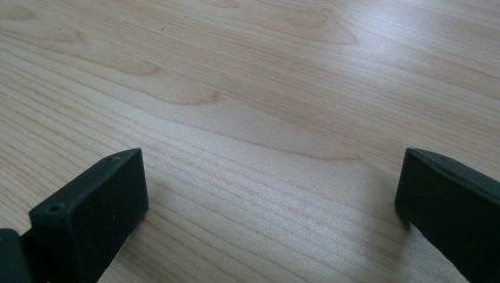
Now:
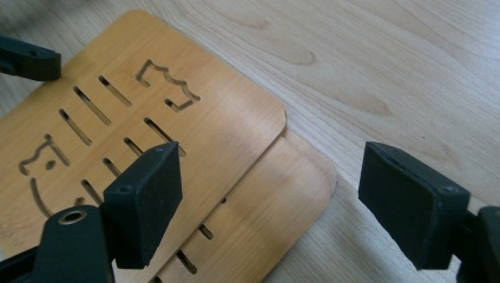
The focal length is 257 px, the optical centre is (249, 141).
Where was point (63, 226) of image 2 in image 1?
on the gripper
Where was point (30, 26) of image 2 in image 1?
out of view
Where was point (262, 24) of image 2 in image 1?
out of view
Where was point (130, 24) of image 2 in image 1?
out of view
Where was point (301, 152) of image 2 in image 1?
out of view
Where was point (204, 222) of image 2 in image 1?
out of view
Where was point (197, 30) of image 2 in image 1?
out of view
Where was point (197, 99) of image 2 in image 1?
out of view
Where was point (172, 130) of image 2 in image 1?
out of view
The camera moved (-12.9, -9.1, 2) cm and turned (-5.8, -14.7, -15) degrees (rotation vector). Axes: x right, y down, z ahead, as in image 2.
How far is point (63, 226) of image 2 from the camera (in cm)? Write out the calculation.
Same point in image 1: it moves with the camera, so can't triangulate
Estimated depth ≈ 5.9 cm
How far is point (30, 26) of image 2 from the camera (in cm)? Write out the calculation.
Same point in image 1: out of view, so can't triangulate
Estimated depth ≈ 20.0 cm
